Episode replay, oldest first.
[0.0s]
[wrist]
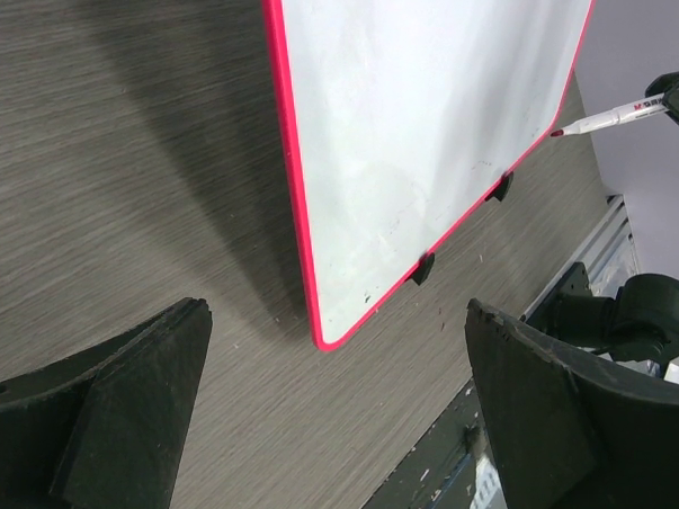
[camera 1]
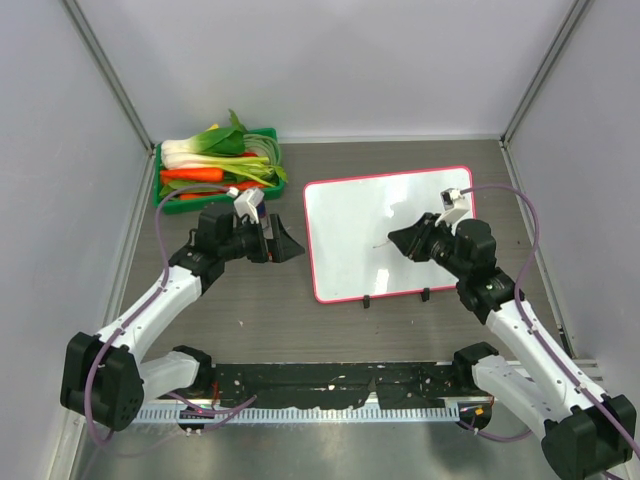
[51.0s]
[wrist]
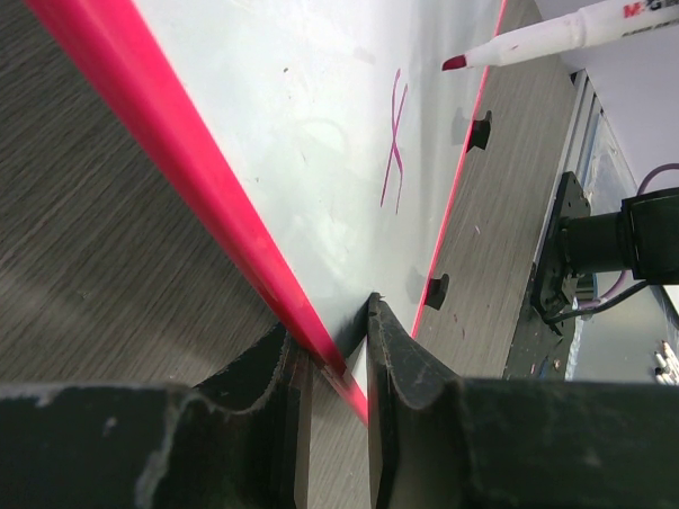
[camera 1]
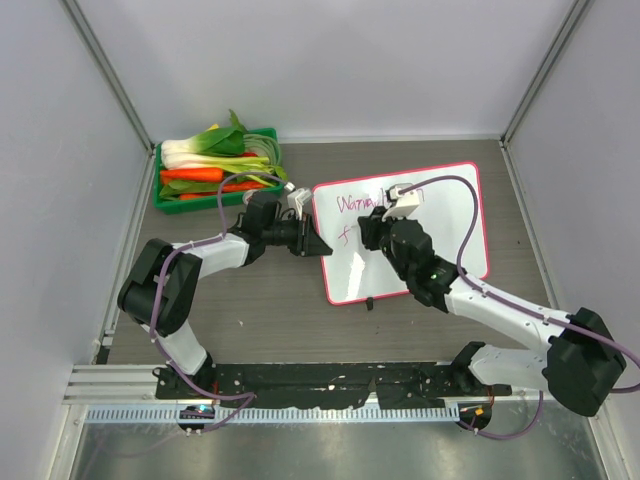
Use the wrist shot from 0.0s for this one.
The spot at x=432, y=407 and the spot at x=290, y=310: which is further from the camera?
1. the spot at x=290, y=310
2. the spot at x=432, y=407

2.

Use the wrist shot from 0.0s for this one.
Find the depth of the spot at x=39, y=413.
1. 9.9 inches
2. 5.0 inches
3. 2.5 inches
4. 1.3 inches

3.

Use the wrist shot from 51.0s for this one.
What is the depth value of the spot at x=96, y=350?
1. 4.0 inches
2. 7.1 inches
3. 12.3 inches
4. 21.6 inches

2.

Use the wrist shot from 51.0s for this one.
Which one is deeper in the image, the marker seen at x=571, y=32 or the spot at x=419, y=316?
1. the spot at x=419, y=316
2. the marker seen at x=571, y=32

1.

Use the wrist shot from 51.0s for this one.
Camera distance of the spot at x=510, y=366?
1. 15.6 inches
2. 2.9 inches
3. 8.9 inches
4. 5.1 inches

1.

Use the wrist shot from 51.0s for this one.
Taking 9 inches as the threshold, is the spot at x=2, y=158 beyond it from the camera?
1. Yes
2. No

2.

